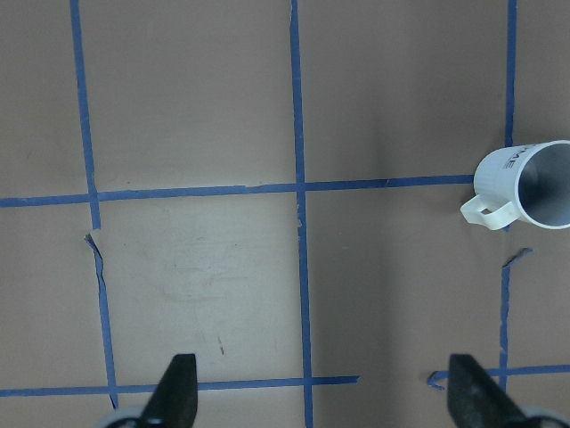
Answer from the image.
need to line the fingers up with the cup at column 526, row 183, which way, left or right? Tell me briefly.

Should be right.

Tell me whether the jaws would still fall short of the cup at column 526, row 183 once pushed 46 cm along their axis.

no

